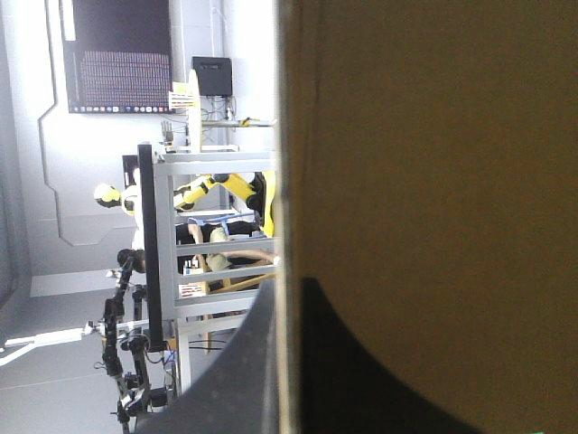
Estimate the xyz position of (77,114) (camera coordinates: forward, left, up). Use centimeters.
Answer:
(533.7, 246.5, 95.3)

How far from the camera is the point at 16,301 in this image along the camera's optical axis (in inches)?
206.95

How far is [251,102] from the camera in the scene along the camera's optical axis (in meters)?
4.60

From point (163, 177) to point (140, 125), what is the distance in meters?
4.17

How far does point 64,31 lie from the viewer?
16.760ft

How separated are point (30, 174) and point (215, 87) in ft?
7.92

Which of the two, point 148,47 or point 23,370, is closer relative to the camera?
point 23,370

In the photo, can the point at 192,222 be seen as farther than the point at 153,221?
Yes

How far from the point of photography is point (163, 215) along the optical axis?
5.533 feet

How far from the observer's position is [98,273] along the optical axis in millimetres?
5650

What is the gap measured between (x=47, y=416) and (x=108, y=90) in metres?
3.49

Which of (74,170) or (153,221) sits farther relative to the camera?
(74,170)

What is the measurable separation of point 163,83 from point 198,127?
2540mm

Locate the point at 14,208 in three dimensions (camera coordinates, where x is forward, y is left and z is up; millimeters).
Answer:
(5267, 3154, -160)

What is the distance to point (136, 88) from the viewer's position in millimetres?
5434

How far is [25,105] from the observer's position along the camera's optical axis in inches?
204.09

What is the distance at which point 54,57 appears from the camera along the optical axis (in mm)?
5145
